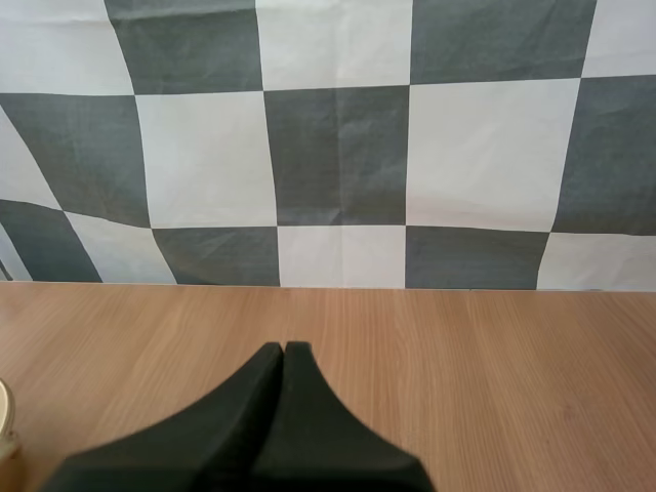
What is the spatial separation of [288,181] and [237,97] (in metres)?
0.11

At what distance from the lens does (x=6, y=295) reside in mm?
488

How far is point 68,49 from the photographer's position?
1.389ft

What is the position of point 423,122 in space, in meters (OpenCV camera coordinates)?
(0.096, -0.131, 0.407)

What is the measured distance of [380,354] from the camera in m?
0.40

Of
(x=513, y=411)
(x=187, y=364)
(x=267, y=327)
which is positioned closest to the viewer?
(x=513, y=411)

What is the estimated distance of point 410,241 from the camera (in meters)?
0.47

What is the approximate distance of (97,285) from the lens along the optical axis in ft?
1.65

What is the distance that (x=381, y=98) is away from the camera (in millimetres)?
404

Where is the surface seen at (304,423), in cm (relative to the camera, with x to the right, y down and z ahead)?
(-0.4, 3.0, 6.9)

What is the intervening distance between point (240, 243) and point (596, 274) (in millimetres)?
422

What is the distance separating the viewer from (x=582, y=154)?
390 millimetres

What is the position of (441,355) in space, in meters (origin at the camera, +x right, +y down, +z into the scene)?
(0.110, 0.105, 0.395)

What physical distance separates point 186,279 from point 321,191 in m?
0.22

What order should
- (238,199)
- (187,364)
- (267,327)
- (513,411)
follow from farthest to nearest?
1. (238,199)
2. (267,327)
3. (187,364)
4. (513,411)

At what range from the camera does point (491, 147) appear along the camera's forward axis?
405 mm

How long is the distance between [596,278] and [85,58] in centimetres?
62.2

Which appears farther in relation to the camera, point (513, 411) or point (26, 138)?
point (26, 138)

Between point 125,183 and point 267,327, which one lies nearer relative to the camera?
point 267,327

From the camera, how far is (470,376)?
1.222 feet

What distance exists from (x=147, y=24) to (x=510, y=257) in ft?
1.54

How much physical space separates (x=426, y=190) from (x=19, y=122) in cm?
48.6
